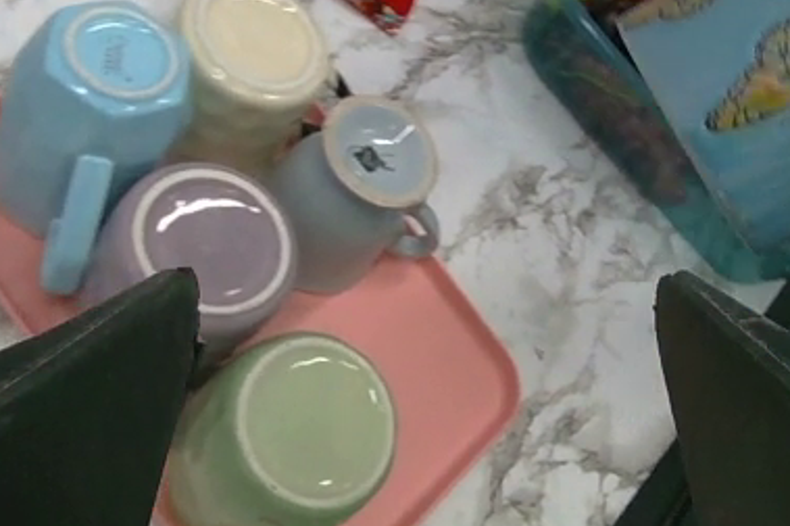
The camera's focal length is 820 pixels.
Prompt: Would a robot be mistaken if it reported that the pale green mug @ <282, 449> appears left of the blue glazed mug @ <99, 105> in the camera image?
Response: yes

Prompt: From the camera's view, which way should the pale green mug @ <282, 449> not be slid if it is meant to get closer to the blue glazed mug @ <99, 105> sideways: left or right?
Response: right

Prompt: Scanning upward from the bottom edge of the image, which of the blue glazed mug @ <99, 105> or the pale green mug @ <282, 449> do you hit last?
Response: the blue glazed mug

